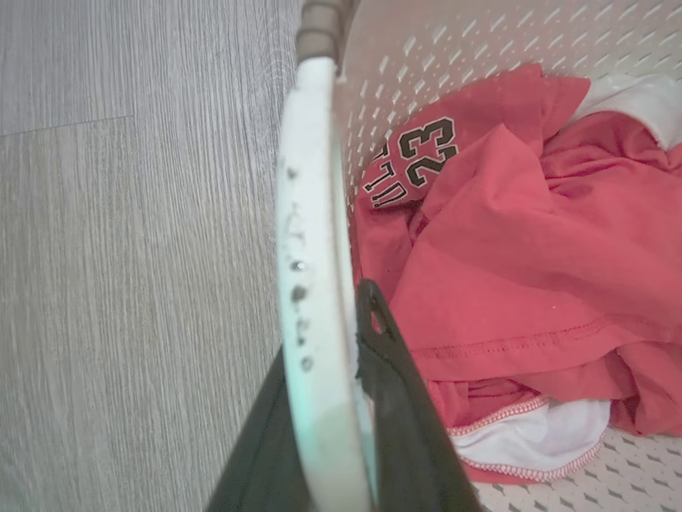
| the point at (1,244) distance to camera (mm) | 241 |
| measured depth of the point at (539,274) (mm) | 148 |
| distance from camera to the point at (472,263) (mm) | 155 |
| the point at (572,434) depth (from camera) (mm) | 173 |
| the point at (527,343) range from camera (mm) | 154 |
| larger camera distance the point at (178,459) or the point at (484,114) | point at (178,459) |
| the point at (178,459)–the point at (572,434) distance (mm) | 235 |
